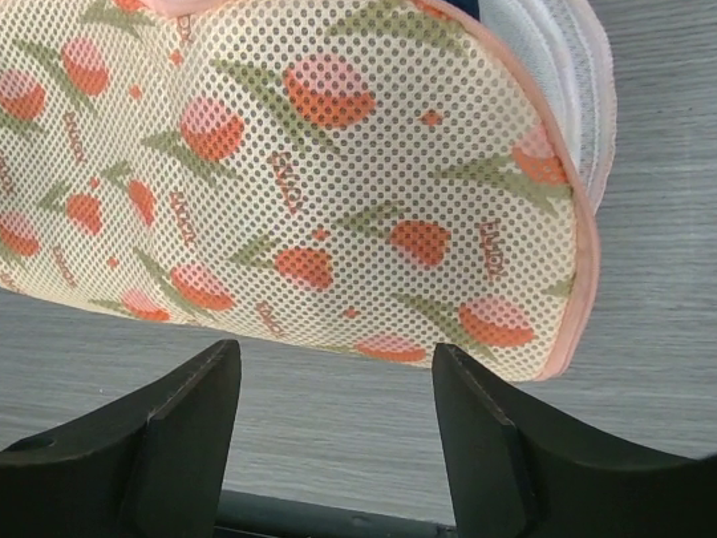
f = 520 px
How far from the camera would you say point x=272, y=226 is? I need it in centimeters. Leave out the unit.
19.0
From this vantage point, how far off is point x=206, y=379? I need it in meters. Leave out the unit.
0.110
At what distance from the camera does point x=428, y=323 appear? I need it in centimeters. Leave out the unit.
20.1
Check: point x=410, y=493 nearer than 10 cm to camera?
No
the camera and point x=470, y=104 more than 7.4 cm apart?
Yes
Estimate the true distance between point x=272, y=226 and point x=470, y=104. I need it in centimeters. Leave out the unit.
8.0
